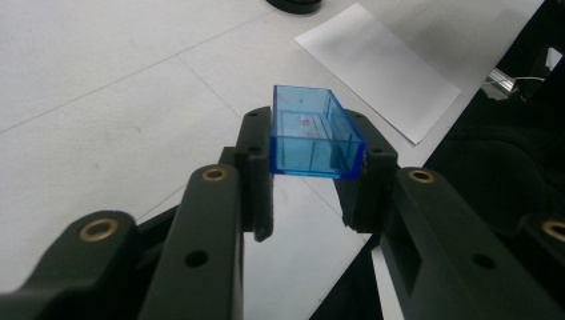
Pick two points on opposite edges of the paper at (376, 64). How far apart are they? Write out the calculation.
Real size ≈ 14.5 cm
Edge pixels: (327, 22), (438, 118)
Size in the image = √((438 − 327)² + (118 − 22)²) = 147 px
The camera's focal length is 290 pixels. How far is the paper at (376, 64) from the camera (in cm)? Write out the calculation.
Depth = focal length × real size / size in the image = 290 × 14.5 / 147 = 28.6 cm
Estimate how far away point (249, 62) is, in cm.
24.4
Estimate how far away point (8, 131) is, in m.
0.17
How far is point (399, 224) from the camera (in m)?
0.08
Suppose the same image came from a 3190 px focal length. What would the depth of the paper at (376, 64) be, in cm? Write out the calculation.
Depth = focal length × real size / size in the image = 3190 × 14.5 / 147 = 314.7 cm
